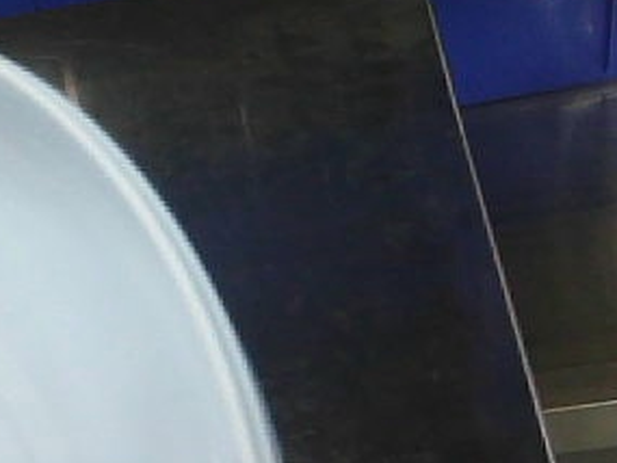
which of the surface at 395,18 and the surface at 133,208 does the camera see from farther away the surface at 395,18
How far back from the surface at 310,89 is the surface at 531,161 along the optical axis? Measure in cm. about 62.5 cm
Calculate the distance from the surface at 531,161 to the surface at 310,89. Measure in cm. about 66.4 cm
the depth at the surface at 241,332? Measure in cm. about 36.6 cm
